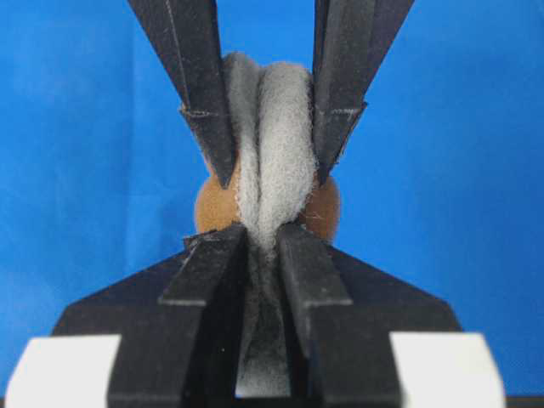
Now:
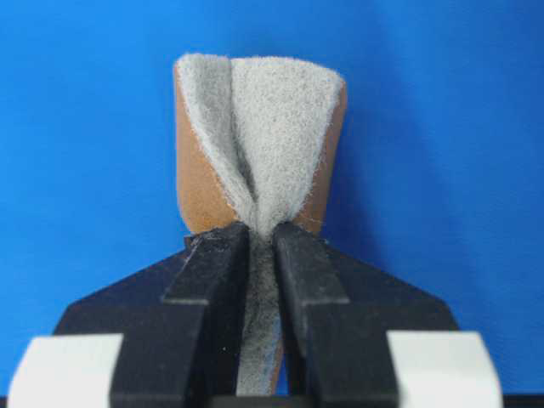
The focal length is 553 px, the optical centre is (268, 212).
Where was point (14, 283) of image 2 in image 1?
hidden
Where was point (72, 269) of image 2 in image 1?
hidden
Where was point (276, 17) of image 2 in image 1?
out of view
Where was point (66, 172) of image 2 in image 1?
hidden
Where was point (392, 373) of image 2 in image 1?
on the gripper
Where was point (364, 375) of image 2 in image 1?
on the gripper
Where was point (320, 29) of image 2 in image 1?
out of view
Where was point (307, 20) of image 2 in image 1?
out of view
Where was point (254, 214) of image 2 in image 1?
moved
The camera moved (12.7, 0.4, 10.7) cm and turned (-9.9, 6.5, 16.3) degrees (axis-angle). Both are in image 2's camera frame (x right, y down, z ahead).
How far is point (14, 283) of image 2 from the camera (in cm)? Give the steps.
Match in image 1: hidden, so can't triangulate
Estimated depth ≈ 19.1 cm
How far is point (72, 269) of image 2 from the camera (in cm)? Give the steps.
Match in image 1: hidden, so can't triangulate
Estimated depth ≈ 19.3 cm
